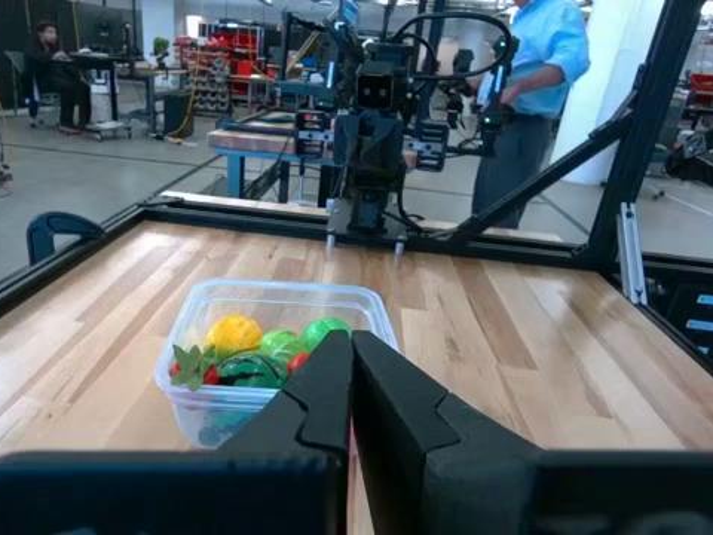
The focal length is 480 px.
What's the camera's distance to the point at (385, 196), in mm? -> It's 743 mm away.
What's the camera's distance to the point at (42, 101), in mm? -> It's 4669 mm away.
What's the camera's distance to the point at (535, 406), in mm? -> It's 435 mm away.
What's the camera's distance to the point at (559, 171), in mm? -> It's 730 mm away.
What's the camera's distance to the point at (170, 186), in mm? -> It's 3812 mm away.
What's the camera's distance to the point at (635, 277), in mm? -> It's 693 mm away.
